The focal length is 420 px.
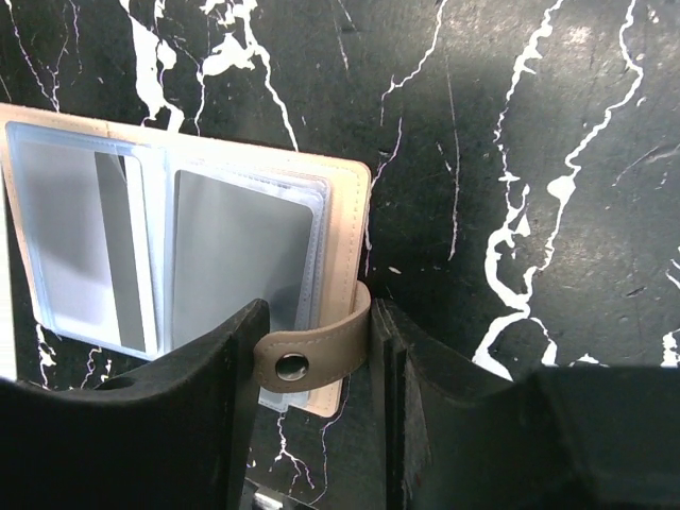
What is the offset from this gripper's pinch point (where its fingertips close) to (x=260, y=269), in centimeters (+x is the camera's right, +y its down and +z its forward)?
(-2.1, -1.3, 0.2)

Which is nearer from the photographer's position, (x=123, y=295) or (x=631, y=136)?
(x=631, y=136)

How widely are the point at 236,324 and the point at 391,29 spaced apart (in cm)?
9.4

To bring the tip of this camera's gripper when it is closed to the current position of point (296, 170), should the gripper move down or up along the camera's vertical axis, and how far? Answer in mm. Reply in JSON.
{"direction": "up", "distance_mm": 46}

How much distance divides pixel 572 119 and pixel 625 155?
0.69 inches

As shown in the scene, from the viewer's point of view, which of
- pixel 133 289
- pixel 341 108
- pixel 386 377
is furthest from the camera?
pixel 133 289

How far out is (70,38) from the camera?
150 millimetres

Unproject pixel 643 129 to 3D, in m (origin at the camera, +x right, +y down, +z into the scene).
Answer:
(0.081, -0.035, 0.110)

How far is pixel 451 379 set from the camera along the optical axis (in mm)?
74

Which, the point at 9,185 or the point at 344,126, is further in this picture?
the point at 9,185

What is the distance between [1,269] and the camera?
0.205m

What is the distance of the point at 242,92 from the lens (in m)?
0.138

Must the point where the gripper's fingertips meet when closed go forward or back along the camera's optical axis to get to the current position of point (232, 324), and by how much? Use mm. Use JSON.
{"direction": "back", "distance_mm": 37}

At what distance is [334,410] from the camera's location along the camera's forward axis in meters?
0.175

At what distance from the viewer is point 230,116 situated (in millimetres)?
143

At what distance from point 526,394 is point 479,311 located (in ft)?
0.350

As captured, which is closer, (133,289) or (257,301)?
(257,301)

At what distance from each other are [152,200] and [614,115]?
0.150 m

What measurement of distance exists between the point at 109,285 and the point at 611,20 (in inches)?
7.59

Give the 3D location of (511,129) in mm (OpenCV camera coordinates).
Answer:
(49, -37, 119)

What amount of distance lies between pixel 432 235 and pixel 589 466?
0.359 feet

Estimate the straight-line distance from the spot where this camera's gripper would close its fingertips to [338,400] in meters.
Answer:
0.048

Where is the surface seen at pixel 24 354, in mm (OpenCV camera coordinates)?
(-173, 52, 226)

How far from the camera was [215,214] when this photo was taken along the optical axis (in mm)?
149

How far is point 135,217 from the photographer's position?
0.519ft

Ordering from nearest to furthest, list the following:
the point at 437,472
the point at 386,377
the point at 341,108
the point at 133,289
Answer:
the point at 437,472
the point at 386,377
the point at 341,108
the point at 133,289

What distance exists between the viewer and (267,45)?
13.1cm
